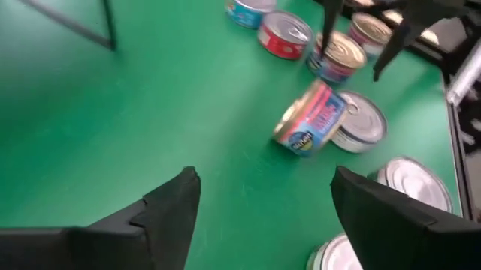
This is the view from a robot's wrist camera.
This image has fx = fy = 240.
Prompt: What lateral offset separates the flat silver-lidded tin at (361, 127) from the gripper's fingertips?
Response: 0.142 meters to the right

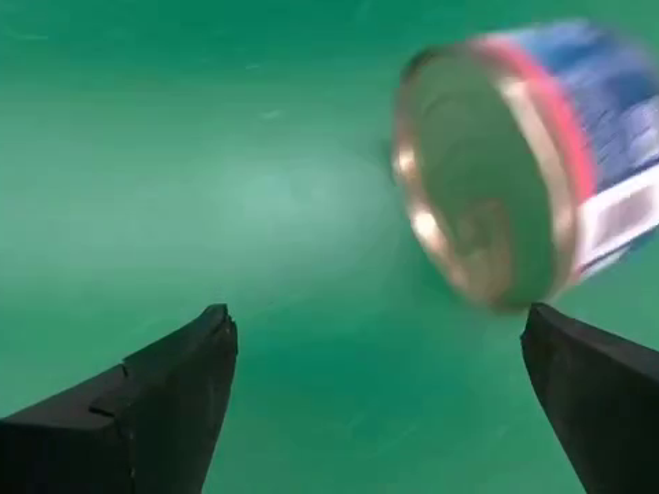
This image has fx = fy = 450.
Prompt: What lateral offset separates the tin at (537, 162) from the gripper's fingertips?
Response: 0.039 meters to the right

